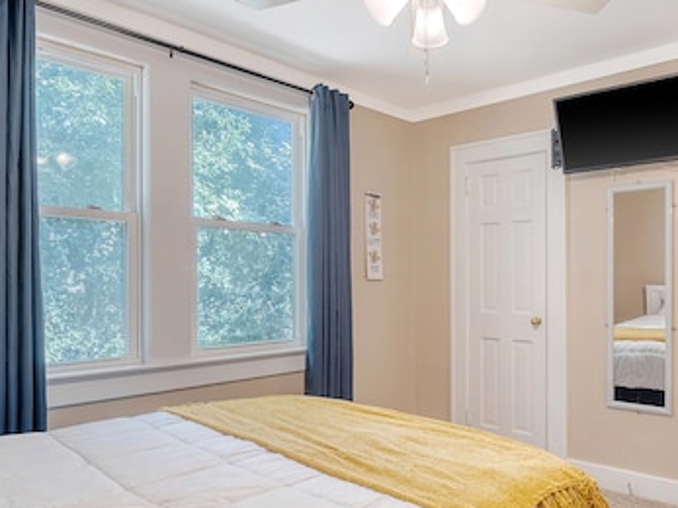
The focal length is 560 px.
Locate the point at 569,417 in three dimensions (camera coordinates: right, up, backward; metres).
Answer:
(1.44, -1.02, -3.25)

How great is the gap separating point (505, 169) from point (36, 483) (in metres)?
3.04

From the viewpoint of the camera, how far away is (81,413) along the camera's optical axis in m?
2.73

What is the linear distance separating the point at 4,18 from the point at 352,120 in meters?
1.97

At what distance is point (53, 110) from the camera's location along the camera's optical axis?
2804 millimetres

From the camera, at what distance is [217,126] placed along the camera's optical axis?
10.9ft

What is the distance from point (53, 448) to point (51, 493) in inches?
17.2

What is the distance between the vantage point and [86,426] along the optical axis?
2.21 m

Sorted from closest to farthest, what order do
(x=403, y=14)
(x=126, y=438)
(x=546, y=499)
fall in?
(x=546, y=499)
(x=126, y=438)
(x=403, y=14)

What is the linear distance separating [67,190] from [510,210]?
249cm

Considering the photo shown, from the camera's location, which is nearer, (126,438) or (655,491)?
(126,438)

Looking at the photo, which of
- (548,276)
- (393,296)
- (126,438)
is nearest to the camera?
(126,438)

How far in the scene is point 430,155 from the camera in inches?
162

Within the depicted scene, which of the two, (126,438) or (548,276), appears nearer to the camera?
(126,438)

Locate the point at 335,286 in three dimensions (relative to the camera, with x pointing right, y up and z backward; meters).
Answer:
(0.00, -0.20, -3.50)

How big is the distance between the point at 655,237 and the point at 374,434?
2.07 m

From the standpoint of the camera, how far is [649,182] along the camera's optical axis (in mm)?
2933

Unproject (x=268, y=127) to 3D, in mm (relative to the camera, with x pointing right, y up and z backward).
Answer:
(-392, 756, -3536)

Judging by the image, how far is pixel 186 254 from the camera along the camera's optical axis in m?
3.08

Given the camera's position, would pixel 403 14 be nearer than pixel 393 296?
Yes

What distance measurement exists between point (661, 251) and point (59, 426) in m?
3.11

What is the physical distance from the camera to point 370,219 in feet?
12.9

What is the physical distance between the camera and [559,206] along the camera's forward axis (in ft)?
10.9
